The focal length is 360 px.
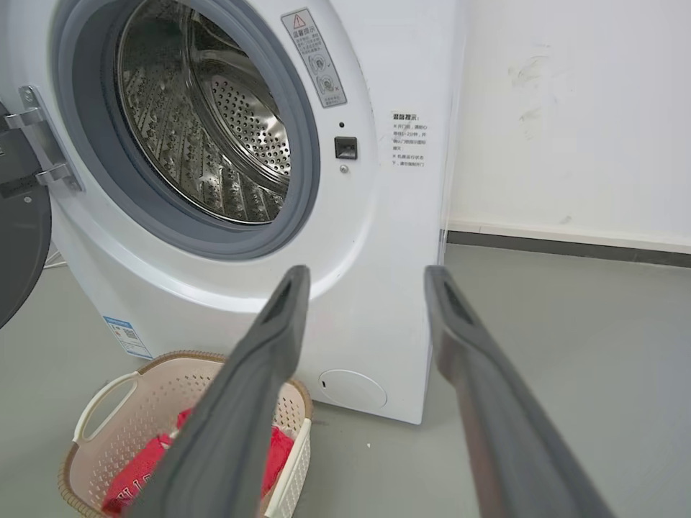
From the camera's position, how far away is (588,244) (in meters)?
0.896

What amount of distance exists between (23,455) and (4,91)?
1.990 feet

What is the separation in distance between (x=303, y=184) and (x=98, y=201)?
33.8 centimetres

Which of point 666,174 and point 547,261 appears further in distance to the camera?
point 547,261

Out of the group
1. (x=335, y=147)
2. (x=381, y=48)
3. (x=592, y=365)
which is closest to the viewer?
(x=381, y=48)

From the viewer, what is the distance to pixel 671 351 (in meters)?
0.663

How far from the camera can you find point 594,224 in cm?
86.7

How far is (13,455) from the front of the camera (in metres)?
0.619

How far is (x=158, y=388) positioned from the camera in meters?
0.590

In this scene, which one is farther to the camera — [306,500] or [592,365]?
[592,365]

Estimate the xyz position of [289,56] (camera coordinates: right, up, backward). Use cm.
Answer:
(-5.1, 18.5, -31.7)

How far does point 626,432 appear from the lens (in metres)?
0.552

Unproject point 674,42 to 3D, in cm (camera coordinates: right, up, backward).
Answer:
(64.1, 42.3, -61.7)

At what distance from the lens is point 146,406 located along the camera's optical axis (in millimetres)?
576

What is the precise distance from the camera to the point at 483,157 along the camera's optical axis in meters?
0.871

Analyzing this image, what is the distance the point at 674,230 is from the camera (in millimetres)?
807

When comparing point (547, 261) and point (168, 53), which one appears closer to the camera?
point (168, 53)

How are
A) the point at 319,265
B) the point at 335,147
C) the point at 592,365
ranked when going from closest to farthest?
the point at 335,147 < the point at 319,265 < the point at 592,365

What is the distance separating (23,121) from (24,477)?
22.81 inches

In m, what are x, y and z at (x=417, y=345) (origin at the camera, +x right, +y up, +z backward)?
(0.096, -0.115, -0.465)

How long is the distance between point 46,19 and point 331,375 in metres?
0.574

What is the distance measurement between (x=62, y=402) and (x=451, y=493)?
0.748m

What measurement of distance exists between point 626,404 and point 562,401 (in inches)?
4.35
